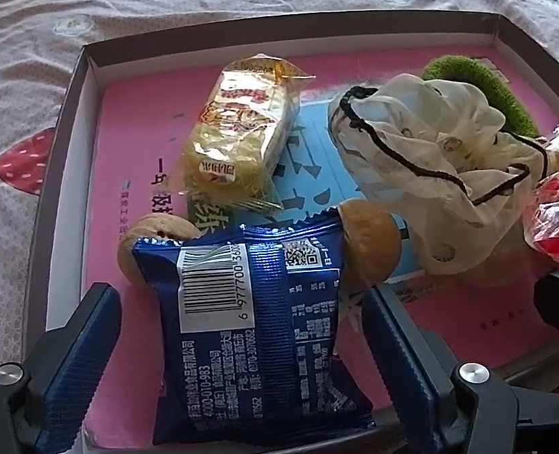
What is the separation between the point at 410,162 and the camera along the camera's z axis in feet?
0.451

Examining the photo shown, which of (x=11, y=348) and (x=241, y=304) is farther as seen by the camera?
(x=11, y=348)

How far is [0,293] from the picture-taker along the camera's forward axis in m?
0.157

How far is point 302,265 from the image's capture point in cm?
12.2

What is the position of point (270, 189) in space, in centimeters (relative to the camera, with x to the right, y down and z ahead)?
(-0.4, -1.5, 17.3)

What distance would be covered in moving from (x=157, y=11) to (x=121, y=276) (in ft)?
0.792

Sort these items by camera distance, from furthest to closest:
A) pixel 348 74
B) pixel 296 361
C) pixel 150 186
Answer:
1. pixel 348 74
2. pixel 150 186
3. pixel 296 361

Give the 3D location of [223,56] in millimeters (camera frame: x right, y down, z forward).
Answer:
(-36, -109, 250)

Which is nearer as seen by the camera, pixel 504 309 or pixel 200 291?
pixel 200 291

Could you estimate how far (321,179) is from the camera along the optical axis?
20.0cm

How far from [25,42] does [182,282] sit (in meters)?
0.293

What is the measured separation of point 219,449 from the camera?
124mm

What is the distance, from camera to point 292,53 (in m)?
0.258

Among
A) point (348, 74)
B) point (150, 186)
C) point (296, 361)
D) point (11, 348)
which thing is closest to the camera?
point (296, 361)

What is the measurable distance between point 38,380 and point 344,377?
0.090 m

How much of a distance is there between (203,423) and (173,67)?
21.4 centimetres

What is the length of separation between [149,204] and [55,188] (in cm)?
4.5

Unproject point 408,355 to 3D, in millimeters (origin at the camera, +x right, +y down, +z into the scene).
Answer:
(28, 28, 84)

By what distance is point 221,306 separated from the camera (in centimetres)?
11.7

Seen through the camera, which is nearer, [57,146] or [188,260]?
[188,260]

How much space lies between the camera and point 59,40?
0.273 meters

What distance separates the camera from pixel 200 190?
0.569 ft

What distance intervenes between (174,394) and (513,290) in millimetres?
141
